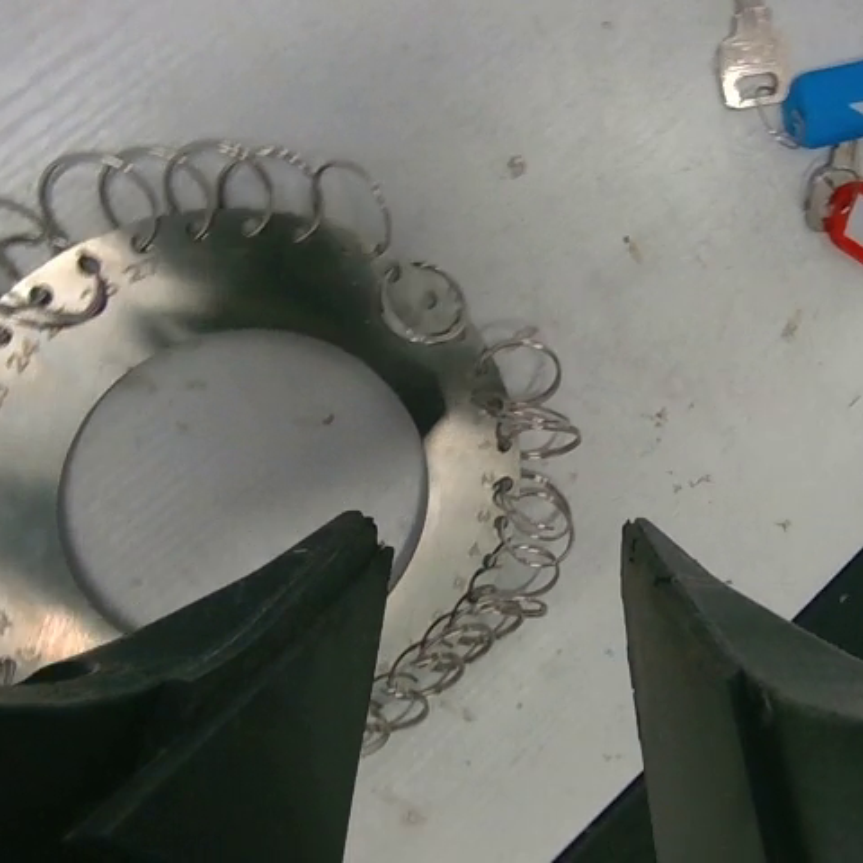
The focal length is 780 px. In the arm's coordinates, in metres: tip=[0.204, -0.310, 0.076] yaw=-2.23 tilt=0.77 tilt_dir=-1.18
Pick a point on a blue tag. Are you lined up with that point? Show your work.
Blue tag: at (849, 99)
Where the gripper would land if it went straight down: (399, 452)
Error right in the picture ≈ 0.141 m
Error up in the picture ≈ 0.098 m
Picture right, in the arm's axes = (cos(yaw), sin(yaw)) = (cos(-2.23), sin(-2.23)) = (-0.612, -0.790)
Picture up, in the arm's axes = (-sin(yaw), cos(yaw)) = (0.790, -0.612)
Move = error right * picture right + error up * picture up = 0.141 * (-0.612, -0.790) + 0.098 * (0.790, -0.612) = (-0.009, -0.171) m
New position = tip + move = (0.204, -0.310) + (-0.009, -0.171) = (0.195, -0.481) m
Length of the move = sqrt((-0.009)^2 + (-0.171)^2) = 0.171 m
Lined up (within 0.02 m)? 0.171 >= 0.02, so no
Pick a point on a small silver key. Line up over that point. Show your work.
Small silver key: at (754, 63)
Where the gripper would land if it went straight down: (399, 452)
Error right in the picture ≈ 0.106 m
Error up in the picture ≈ 0.105 m
Picture right, in the arm's axes = (cos(yaw), sin(yaw)) = (cos(-2.23), sin(-2.23)) = (-0.612, -0.790)
Picture up, in the arm's axes = (-sin(yaw), cos(yaw)) = (0.790, -0.612)
Move = error right * picture right + error up * picture up = 0.106 * (-0.612, -0.790) + 0.105 * (0.790, -0.612) = (0.018, -0.148) m
New position = tip + move = (0.204, -0.310) + (0.018, -0.148) = (0.222, -0.458) m
Length of the move = sqrt(0.018^2 + (-0.148)^2) = 0.149 m
Already lined up (within 0.02 m)? 0.149 >= 0.02, so no
